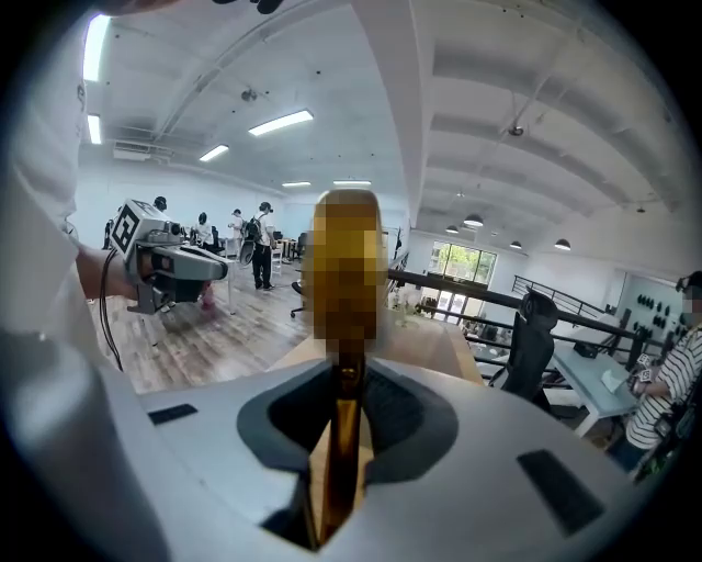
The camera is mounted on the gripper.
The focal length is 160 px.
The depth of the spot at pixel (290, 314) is 2.31 m.
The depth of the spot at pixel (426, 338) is 0.53 m.
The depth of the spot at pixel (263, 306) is 2.39 m.
